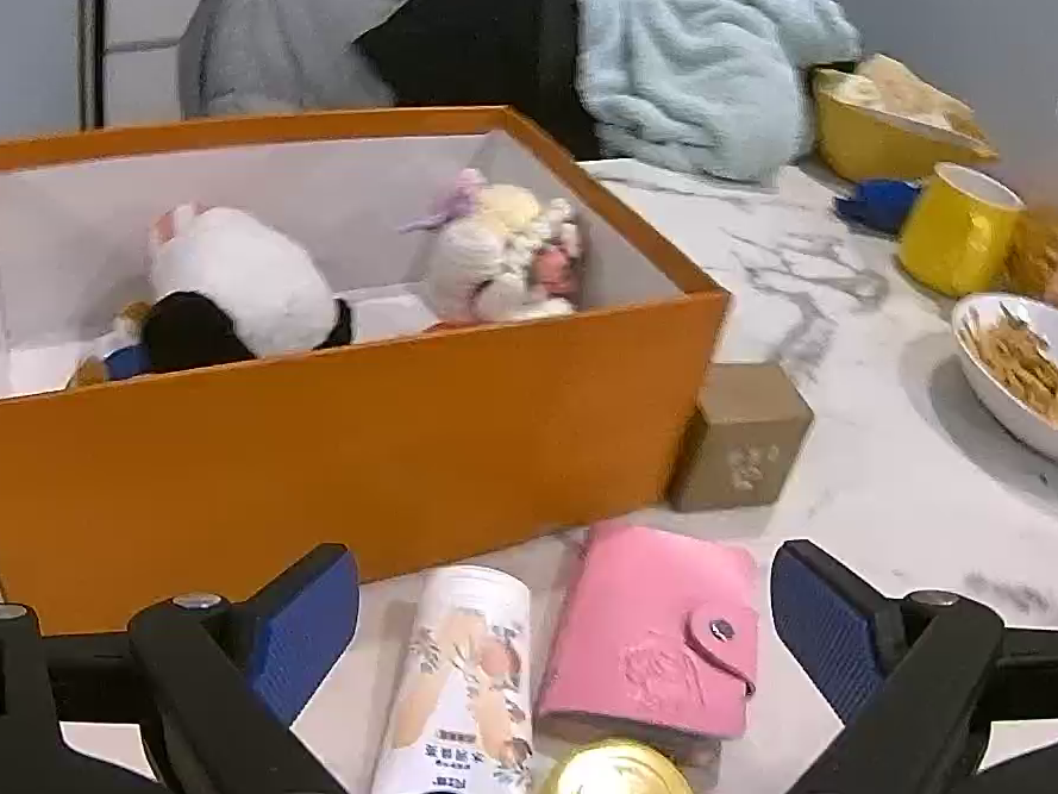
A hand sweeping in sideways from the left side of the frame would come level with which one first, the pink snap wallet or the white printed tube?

the white printed tube

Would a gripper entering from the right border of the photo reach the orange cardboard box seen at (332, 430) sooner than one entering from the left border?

no

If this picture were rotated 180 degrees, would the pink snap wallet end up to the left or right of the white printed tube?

left

